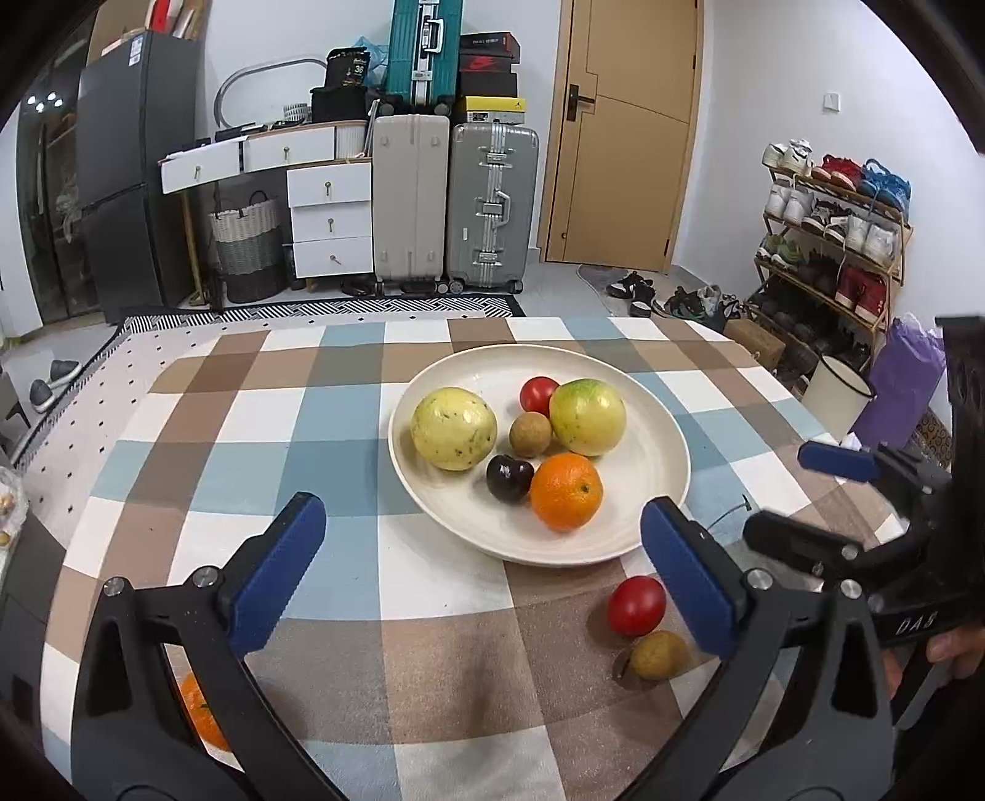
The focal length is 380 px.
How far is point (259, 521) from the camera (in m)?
0.221
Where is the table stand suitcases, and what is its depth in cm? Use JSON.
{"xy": [455, 204], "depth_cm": 164.3}
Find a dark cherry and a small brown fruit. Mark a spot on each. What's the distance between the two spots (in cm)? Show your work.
Dark cherry: pixel (510, 477), depth ≈ 24.7 cm
Small brown fruit: pixel (657, 655), depth ≈ 14.7 cm
Difference in the image plane ≈ 11.0 cm
Depth difference = 24.7 - 14.7 = 10.0 cm
Total distance = √(difference in the image plane² + depth difference²) = √(11.0² + 10.0²) = 14.9 cm
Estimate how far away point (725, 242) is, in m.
2.125
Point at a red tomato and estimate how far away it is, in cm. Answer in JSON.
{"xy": [538, 394], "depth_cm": 31.4}
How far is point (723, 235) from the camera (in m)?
2.133
